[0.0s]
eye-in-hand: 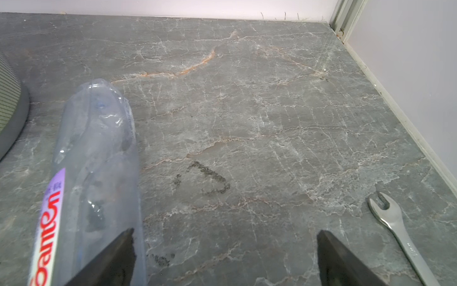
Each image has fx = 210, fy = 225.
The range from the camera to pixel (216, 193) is 0.19 metres.
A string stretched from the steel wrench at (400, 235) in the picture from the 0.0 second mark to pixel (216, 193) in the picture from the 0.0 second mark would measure 0.15 metres.
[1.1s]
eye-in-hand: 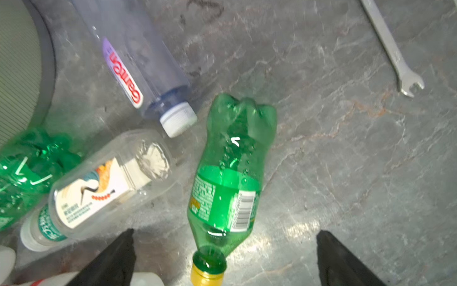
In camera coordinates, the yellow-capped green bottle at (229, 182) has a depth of 0.17 metres.
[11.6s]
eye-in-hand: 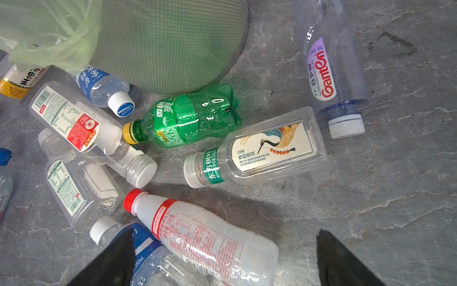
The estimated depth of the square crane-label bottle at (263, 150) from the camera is 0.22 metres.
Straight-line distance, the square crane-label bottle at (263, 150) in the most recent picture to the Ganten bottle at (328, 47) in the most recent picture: 0.12 metres.
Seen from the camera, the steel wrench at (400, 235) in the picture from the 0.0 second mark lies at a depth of 0.18 metres.
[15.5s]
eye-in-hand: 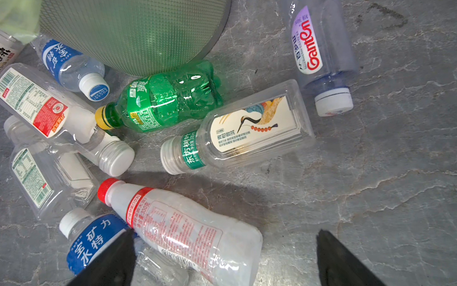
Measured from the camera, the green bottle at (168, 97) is 0.22 metres away.
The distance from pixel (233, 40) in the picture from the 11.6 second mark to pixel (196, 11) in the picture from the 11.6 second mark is 0.09 metres.
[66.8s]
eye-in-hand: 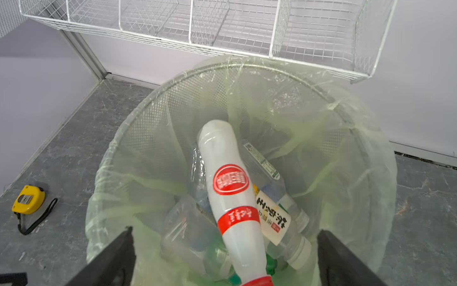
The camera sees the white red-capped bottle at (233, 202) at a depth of 0.22 metres.
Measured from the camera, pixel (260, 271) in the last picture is 0.20 metres away.
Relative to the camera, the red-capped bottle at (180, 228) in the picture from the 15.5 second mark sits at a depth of 0.21 metres.
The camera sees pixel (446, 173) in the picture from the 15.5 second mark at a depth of 0.21 metres.
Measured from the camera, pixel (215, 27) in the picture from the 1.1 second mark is 0.22 metres away.
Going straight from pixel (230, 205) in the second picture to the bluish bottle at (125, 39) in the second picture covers 0.16 metres.
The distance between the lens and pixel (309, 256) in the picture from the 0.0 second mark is 0.16 metres.
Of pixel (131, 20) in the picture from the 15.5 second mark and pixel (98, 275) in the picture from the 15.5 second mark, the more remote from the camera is pixel (131, 20) in the picture from the 15.5 second mark.
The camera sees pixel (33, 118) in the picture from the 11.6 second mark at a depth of 0.41 metres.
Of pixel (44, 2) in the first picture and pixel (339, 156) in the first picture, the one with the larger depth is pixel (44, 2) in the first picture.
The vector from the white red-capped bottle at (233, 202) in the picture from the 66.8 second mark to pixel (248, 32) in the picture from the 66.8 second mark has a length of 0.33 metres.
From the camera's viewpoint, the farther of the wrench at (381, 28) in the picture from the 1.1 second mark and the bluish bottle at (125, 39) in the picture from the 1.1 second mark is the wrench.
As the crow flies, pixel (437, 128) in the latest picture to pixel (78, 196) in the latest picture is 0.82 metres.
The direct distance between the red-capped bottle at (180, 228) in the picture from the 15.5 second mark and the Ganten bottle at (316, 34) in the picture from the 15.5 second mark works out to 0.22 metres.
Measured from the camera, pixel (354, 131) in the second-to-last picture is 0.23 metres away.
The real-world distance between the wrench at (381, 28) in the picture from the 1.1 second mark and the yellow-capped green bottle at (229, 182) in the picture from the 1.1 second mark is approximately 0.21 metres.
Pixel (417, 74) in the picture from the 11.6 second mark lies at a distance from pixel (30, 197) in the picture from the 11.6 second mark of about 0.61 metres.
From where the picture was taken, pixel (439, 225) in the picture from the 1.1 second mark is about 0.22 metres away.
